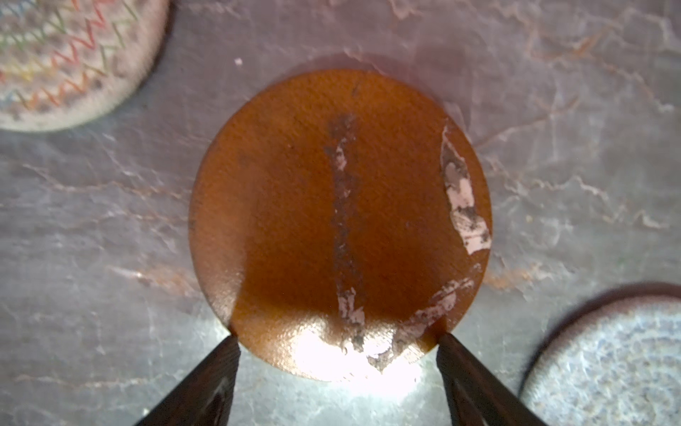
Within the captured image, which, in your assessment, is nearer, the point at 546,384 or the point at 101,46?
the point at 101,46

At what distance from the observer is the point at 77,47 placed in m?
0.08

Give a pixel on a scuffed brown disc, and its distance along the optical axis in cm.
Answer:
(338,220), 8.5 cm

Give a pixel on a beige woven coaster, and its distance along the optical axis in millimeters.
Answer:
(66, 63), 79 millimeters

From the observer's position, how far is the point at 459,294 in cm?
9.1

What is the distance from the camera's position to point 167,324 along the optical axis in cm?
10.3

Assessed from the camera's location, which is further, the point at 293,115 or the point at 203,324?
the point at 203,324

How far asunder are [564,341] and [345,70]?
0.14 m

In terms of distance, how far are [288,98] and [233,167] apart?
0.03 meters

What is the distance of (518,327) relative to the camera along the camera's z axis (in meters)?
0.11

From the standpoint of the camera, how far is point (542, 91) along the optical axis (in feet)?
0.29

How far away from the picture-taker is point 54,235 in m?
0.10

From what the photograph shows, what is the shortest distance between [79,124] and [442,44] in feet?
0.44

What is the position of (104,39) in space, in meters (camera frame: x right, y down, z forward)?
(-0.076, -0.053, 0.078)

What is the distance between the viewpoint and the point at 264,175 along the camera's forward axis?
83 millimetres

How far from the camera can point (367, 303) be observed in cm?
9.0

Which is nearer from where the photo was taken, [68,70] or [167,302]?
[68,70]

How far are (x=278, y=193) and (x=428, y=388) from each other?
10.9cm

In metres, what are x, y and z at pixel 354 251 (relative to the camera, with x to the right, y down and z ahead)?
(0.006, 0.014, 0.087)
